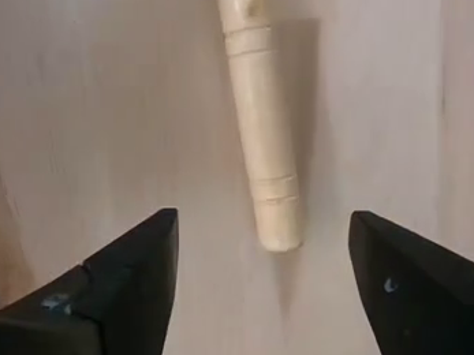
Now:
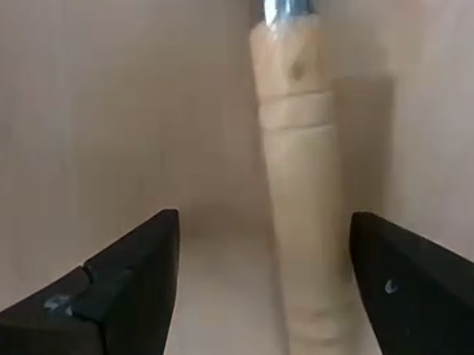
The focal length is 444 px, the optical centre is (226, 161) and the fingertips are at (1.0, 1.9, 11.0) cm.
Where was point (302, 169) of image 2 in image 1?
[258, 82]
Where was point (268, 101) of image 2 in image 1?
[231, 34]
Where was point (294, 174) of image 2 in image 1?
[253, 85]
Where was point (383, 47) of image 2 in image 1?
out of view
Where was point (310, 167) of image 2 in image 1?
[264, 80]
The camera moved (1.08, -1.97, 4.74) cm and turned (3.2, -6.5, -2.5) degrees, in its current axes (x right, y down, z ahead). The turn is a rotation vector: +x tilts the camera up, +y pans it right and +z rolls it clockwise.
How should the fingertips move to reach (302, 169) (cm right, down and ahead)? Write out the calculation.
In image 1: (258, 82)
Lens distortion: small
With the camera's turn undone = (258, 82) rotated by (-3.2, 6.5, 2.5) degrees = (312, 109)
Parallax in y = 109 - 169 = -60 px
Pixels from centre = 109 - 161 = -52 px
Depth = (focal length * move down - pixels from centre * move ahead) / parallax = (444 * (-1.97) - (-52) * 4.74) / (-60) = (-874.68 - (-246.48)) / (-60) = -628.2 / (-60) = 10.5 cm
Right of the camera = (x - centre x) * depth / focal length = (302 - 226) * 10.5 / 444 = 1.8 cm
Down from the camera = (y - centre y) * depth / focal length = (169 - 161) * 10.5 / 444 = 0.2 cm
From the fingertips = (right, down, depth) - fingertips = (1.8, 0.2, 10.5) - (1.0, 1.9, 11.0) = (0.8, -1.7, -0.5) cm
Between the fingers? maybe
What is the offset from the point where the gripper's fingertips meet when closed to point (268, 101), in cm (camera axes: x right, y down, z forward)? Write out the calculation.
In image 1: (231, 34)
Lens distortion: small
With the camera's turn undone = (231, 34) rotated by (-3.2, 6.5, 2.5) degrees = (286, 61)
Parallax in y = 61 - 101 = -40 px
Pixels from centre = 61 - 161 = -100 px
Depth = (focal length * move down - pixels from centre * move ahead) / parallax = (444 * (-1.97) - (-100) * 4.74) / (-40) = (-874.68 - (-474)) / (-40) = -400.68 / (-40) = 10.0 cm
Right of the camera = (x - centre x) * depth / focal length = (268 - 226) * 10.0 / 444 = 0.9 cm
Down from the camera = (y - centre y) * depth / focal length = (101 - 161) * 10.0 / 444 = -1.4 cm
From the fingertips = (right, down, depth) - fingertips = (0.9, -1.4, 10.0) - (1.0, 1.9, 11.0) = (-0.1, -3.3, -1.0) cm
Between the fingers? no
